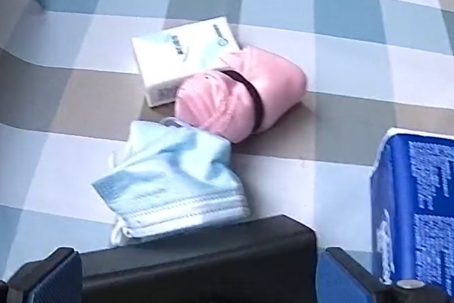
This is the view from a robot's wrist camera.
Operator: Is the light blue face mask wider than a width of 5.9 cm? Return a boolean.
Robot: True
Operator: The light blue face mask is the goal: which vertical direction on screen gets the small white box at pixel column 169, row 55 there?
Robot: Down.
